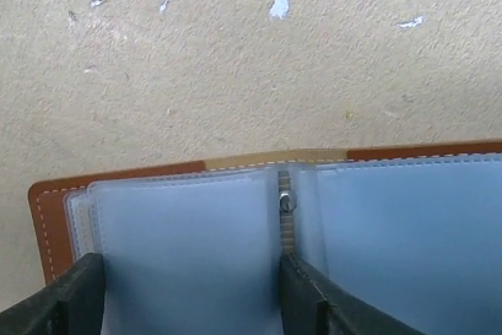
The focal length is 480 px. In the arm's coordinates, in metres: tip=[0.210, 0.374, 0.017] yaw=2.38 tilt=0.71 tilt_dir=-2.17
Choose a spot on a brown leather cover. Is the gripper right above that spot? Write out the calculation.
Brown leather cover: at (48, 194)
Where the gripper would land: (193, 265)
Offset right in the image ≈ -0.048 m
Offset up in the image ≈ 0.021 m
Image right, in the arm's axes = (cos(yaw), sin(yaw)) = (cos(2.38), sin(2.38)) = (-0.724, 0.690)
Image up, in the arm's axes = (-sin(yaw), cos(yaw)) = (-0.690, -0.724)
Move = offset right × image right + offset up × image up = -0.048 × (-0.724, 0.690) + 0.021 × (-0.690, -0.724) = (0.020, -0.048) m
Target = tip + move = (0.210, 0.374) + (0.020, -0.048) = (0.230, 0.326) m
Length of the move = √(0.020² + (-0.048)²) = 0.052 m
Lined up (within 0.02 m)? 0.052 ≥ 0.02, so no
